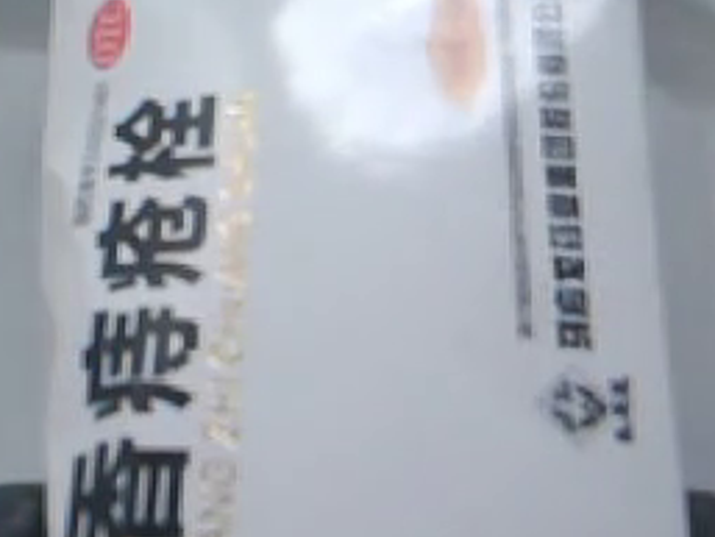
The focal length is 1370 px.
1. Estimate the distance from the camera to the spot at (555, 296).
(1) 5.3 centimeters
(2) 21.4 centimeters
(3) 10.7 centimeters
3
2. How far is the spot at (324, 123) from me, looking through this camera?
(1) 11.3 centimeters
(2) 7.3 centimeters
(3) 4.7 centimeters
1
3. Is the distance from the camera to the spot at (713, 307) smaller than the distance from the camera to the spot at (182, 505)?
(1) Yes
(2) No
2
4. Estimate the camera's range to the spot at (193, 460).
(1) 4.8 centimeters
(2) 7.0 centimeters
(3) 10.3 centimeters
3
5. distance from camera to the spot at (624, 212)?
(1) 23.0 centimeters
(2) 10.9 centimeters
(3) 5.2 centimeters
2
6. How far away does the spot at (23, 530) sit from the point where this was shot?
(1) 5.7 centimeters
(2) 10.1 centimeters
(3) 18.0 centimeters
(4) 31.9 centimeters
2
